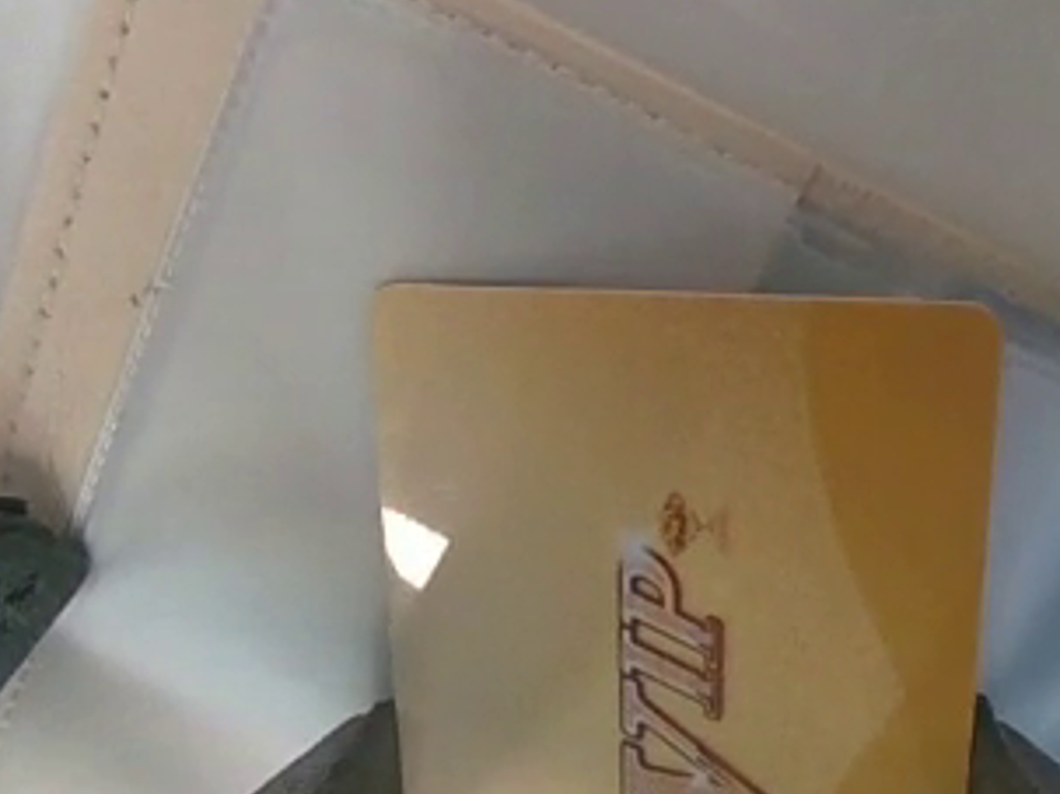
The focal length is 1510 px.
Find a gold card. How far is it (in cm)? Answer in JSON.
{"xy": [687, 466], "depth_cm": 13.0}
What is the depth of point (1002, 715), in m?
0.150
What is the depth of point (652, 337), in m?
0.126
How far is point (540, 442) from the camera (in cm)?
13.1
